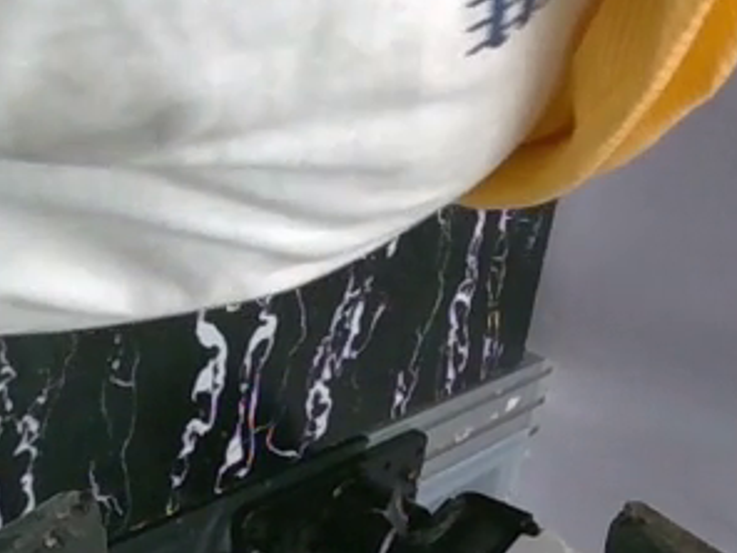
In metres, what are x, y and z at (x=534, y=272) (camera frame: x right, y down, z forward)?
(0.135, -0.002, 0.879)

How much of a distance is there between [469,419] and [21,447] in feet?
1.46

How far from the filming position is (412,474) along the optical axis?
795mm

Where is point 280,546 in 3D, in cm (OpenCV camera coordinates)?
(-5.7, 17.5, 68.4)

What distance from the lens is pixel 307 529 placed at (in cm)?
70.3

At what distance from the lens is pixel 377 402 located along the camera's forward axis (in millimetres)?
746

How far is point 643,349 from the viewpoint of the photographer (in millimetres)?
891

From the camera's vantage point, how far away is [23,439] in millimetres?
500

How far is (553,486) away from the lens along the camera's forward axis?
96.6 cm

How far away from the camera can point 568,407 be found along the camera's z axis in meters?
0.95

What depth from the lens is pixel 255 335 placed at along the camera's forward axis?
61.5 cm

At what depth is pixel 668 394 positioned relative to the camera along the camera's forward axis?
2.900ft

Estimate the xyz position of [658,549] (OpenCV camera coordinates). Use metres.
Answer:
(0.033, 0.031, 0.119)
